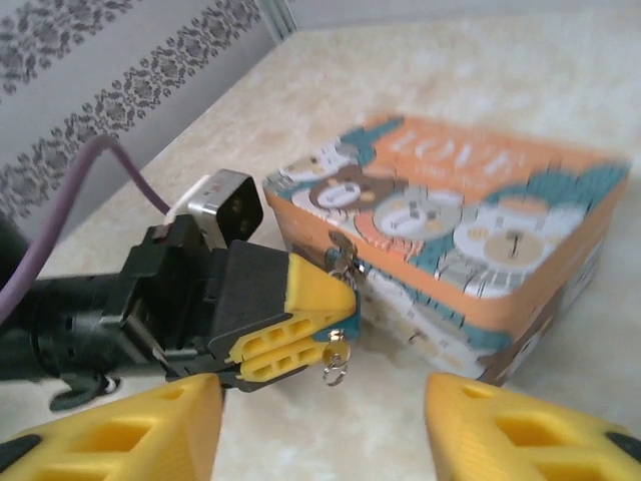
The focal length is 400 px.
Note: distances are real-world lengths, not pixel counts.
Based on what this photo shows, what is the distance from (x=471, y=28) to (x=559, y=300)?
15.99 inches

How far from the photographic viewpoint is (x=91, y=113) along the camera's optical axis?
24.26 inches

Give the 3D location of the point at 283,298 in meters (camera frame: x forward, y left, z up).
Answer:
(0.177, 0.016, -0.024)

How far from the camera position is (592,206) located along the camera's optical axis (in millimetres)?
181

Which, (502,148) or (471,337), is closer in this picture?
(471,337)

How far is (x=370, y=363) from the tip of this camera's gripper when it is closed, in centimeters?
17.7

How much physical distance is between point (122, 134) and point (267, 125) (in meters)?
0.288

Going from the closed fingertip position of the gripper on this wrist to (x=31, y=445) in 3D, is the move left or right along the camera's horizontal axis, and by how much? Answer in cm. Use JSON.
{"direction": "left", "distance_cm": 4.7}

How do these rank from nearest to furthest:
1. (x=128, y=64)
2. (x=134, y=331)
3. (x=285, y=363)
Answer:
(x=134, y=331)
(x=285, y=363)
(x=128, y=64)

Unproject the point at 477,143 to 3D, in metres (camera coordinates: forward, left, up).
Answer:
(0.242, -0.097, 0.062)

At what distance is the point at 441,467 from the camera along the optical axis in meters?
0.084

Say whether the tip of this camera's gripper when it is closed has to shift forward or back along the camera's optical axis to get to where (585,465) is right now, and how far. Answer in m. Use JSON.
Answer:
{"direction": "back", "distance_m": 0.035}

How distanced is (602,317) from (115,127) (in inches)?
27.40

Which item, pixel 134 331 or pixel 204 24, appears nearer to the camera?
pixel 134 331

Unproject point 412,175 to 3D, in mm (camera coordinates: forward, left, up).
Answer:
(233, -54, 41)

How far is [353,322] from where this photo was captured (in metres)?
0.197

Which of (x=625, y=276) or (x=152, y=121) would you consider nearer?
(x=625, y=276)

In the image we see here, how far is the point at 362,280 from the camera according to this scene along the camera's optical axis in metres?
0.220

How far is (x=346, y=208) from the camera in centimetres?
22.1

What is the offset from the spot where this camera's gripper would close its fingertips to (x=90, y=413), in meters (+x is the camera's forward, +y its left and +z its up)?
(-0.022, 0.043, 0.004)

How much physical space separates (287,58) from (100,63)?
0.965 ft

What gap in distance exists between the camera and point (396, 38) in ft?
1.791

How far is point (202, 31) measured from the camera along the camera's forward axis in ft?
2.290

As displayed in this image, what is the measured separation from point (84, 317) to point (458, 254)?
177mm

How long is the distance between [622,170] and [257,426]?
0.850 feet

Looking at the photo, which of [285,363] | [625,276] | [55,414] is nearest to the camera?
[285,363]

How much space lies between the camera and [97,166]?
643mm
